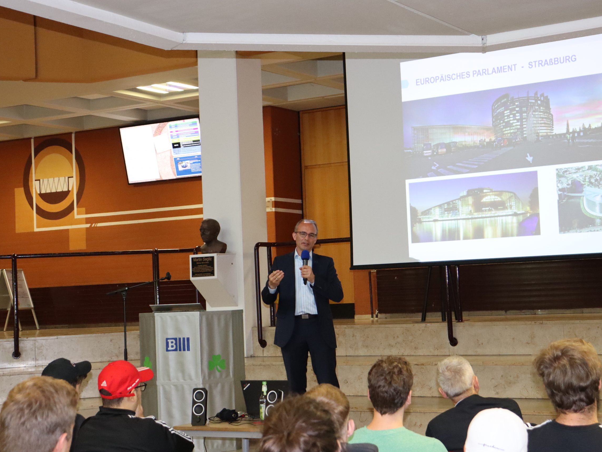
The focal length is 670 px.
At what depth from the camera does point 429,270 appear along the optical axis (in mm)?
6539

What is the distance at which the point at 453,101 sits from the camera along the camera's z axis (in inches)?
200

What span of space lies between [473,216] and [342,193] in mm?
4792

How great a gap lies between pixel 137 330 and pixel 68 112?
3575 mm

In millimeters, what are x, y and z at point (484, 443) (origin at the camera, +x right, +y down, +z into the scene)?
(462, 547, 1678)

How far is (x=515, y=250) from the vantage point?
4.80m

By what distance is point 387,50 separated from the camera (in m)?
3.61

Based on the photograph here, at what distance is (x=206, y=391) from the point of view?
4.01m

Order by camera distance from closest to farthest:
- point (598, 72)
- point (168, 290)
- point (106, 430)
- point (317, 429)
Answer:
point (317, 429)
point (106, 430)
point (598, 72)
point (168, 290)

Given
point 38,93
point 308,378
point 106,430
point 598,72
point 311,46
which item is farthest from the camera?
point 38,93

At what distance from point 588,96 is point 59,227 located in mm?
8438

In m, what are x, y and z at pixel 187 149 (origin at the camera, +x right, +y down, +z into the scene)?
(-1.65, -1.12, 9.81)

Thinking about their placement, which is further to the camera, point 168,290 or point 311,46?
point 168,290

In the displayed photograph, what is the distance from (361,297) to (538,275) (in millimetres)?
2525

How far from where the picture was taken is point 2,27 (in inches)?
255

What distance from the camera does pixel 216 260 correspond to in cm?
611

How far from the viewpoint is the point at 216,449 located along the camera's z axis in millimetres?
5324

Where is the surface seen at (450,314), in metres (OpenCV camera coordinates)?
(1.21, 0.72, 5.38)

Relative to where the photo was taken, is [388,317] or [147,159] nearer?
[388,317]

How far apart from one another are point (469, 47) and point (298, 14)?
1046 millimetres

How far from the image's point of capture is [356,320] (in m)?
8.01

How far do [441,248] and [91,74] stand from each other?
14.1 feet

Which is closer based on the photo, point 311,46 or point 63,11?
point 63,11
